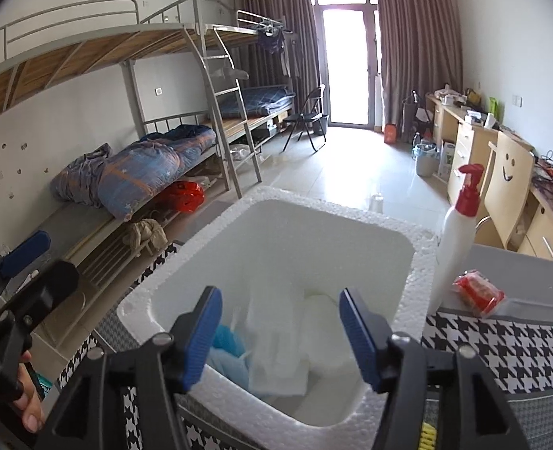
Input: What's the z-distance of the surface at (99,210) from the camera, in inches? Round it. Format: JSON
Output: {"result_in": 48}
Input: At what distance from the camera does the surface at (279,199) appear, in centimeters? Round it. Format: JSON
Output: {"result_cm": 22}
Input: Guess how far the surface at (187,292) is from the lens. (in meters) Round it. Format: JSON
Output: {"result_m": 0.17}
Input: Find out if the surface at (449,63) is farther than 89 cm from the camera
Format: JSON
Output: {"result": true}
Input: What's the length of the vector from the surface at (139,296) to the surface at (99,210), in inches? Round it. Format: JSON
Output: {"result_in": 58}
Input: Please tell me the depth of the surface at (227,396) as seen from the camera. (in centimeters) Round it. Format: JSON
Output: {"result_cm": 9}
